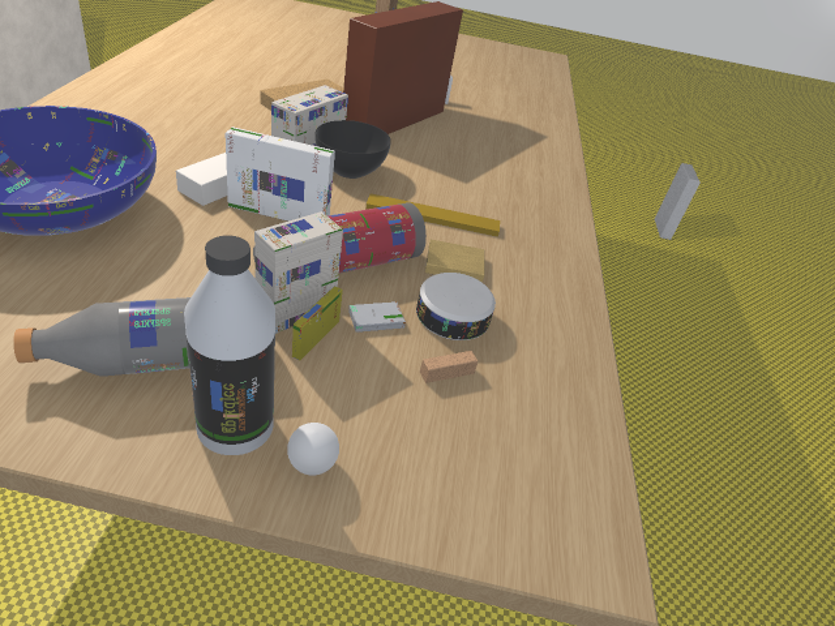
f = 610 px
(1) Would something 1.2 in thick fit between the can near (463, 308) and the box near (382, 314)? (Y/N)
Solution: N
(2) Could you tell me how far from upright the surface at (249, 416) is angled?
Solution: 0°
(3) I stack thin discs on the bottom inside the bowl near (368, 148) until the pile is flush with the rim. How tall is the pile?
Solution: 1.9 in
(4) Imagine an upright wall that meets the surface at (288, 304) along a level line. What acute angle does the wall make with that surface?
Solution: 0°
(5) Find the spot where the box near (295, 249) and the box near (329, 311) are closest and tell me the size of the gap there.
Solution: 0.4 in
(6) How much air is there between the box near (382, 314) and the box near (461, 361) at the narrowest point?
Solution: 2.6 in
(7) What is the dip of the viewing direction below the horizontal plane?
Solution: 39°
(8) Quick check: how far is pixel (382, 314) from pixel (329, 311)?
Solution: 2.7 in
